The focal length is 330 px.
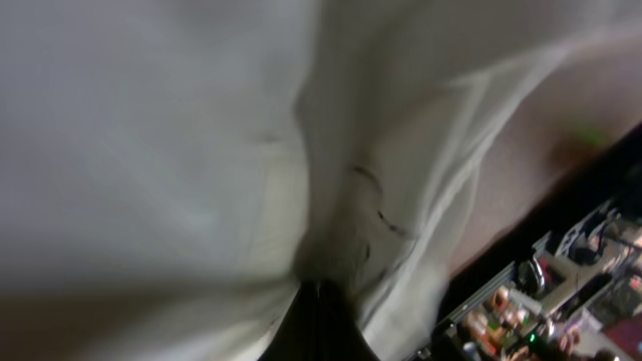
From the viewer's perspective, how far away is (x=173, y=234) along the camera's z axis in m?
0.105

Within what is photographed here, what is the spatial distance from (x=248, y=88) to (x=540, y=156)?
0.222m

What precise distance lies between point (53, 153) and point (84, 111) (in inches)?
0.51

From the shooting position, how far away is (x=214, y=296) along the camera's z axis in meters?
0.133

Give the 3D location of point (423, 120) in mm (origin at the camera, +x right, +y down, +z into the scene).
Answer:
(43, -26, 138)

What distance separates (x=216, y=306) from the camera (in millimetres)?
137

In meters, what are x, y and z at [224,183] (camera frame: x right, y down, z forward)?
(-0.031, 0.001, 0.103)

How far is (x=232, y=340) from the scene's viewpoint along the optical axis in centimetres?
15.5

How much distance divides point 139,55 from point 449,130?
0.417 ft

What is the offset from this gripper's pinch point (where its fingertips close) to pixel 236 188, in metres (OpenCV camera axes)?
(-0.027, -0.031, 0.011)

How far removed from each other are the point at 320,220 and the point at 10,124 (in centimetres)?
10.1

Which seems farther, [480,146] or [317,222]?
[480,146]

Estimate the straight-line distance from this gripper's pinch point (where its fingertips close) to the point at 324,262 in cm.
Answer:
5.7

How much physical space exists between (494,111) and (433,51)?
6.4 centimetres

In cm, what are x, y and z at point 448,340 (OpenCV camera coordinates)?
(11.9, 15.1, 30.6)

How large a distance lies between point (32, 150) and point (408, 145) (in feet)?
0.405

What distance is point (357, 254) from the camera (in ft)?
0.504

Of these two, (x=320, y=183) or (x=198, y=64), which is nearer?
(x=198, y=64)

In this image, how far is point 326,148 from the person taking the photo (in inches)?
4.64

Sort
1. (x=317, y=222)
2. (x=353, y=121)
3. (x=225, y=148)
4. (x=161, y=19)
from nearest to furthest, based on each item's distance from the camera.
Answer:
1. (x=161, y=19)
2. (x=225, y=148)
3. (x=353, y=121)
4. (x=317, y=222)

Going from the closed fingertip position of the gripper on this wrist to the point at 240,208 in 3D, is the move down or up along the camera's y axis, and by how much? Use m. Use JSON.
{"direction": "up", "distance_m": 0.024}

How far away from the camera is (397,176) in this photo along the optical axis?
14.8 centimetres

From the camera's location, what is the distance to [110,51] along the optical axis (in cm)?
6.8

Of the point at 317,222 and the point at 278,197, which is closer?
the point at 278,197

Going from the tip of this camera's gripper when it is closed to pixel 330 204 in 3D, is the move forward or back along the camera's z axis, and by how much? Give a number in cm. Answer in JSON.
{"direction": "forward", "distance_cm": 4.1}

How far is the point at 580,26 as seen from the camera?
0.504 feet

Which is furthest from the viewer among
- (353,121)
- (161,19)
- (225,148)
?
(353,121)
